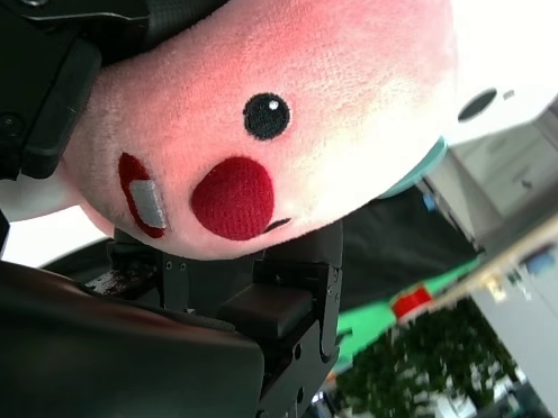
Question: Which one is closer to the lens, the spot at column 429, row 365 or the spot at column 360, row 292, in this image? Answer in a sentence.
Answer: That would be the spot at column 360, row 292.

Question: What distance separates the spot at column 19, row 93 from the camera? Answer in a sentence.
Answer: It's about 0.2 ft away.

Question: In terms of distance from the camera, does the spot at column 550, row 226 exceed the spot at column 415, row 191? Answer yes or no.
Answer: Yes

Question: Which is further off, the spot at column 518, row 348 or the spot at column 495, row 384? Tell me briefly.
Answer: The spot at column 495, row 384, by depth.

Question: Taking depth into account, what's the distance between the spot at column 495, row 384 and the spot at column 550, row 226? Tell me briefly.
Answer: ~10.9 ft

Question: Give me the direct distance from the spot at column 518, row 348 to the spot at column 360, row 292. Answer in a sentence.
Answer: That's roughly 5.9 ft.

